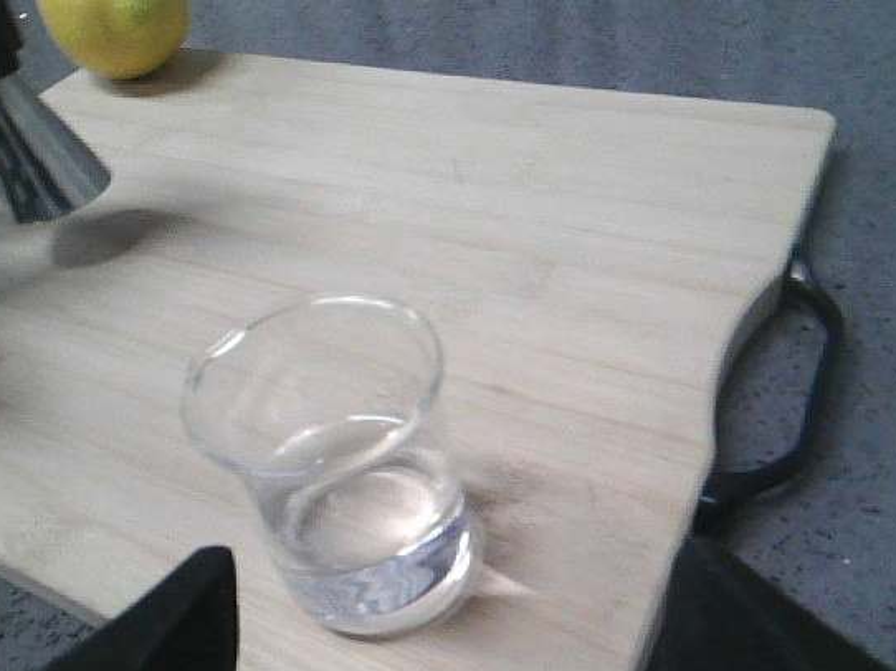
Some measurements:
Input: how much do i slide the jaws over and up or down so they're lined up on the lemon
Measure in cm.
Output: To point right at the lemon, I need to shift 15.2 centimetres left and 8.5 centimetres up.
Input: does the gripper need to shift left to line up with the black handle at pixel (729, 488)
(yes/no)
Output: No
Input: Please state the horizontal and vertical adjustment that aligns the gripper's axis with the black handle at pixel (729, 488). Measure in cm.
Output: To center the black handle at pixel (729, 488) on the tool axis, the gripper moves 6.6 centimetres right and 2.4 centimetres down.
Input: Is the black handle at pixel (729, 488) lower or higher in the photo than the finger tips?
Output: In the photo, the black handle at pixel (729, 488) appears higher than the finger tips.
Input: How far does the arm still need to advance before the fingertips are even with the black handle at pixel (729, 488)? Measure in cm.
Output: For the fingertips to be even with the black handle at pixel (729, 488), the arm must advance 7.6 centimetres.
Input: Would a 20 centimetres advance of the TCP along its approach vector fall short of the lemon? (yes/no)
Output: Yes
